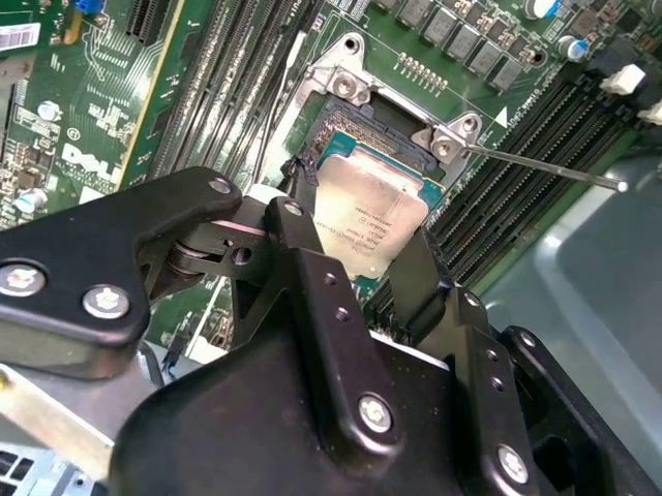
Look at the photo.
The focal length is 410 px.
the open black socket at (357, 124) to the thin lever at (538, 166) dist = 3 inches
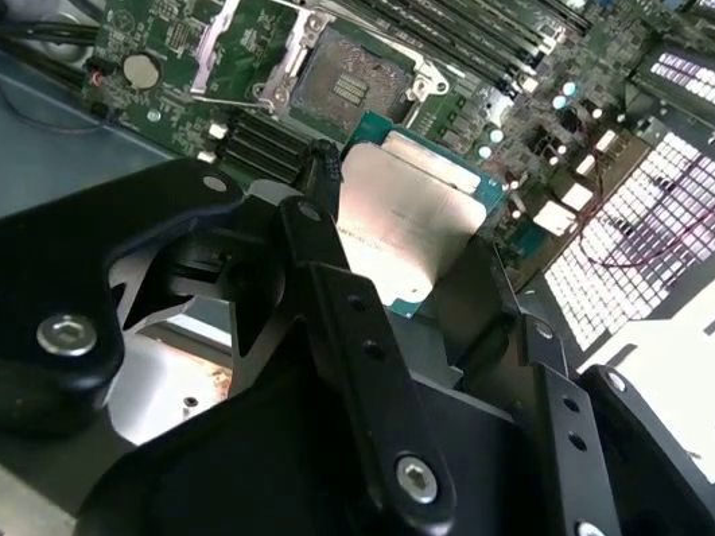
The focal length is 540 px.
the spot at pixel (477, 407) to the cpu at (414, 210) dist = 3 inches
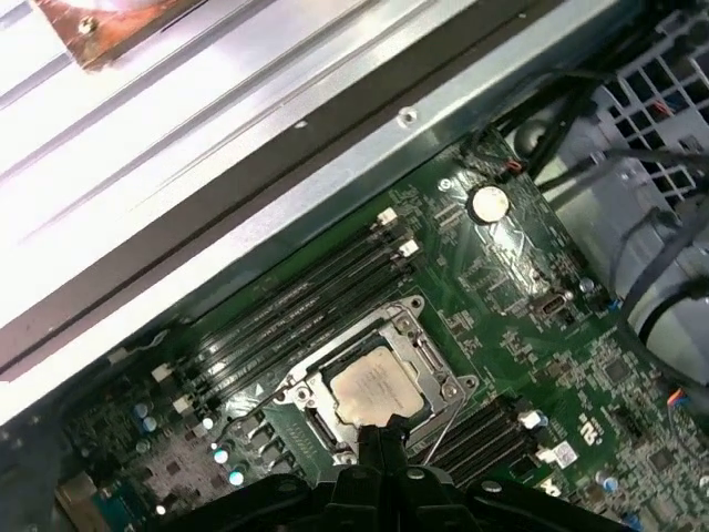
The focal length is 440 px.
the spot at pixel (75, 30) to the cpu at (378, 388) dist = 11 inches
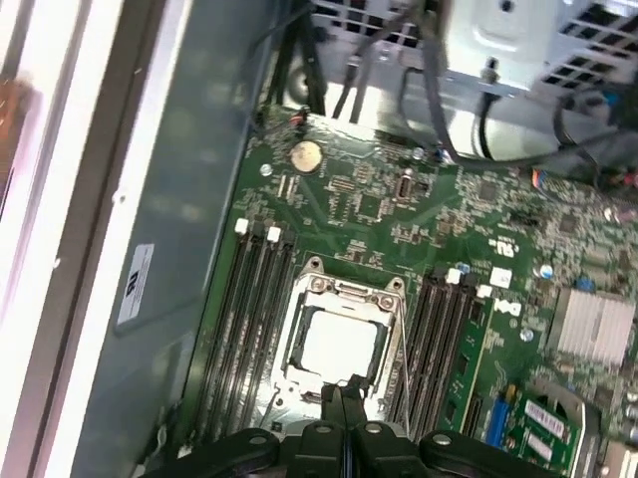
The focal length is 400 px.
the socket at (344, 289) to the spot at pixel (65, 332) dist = 7 inches
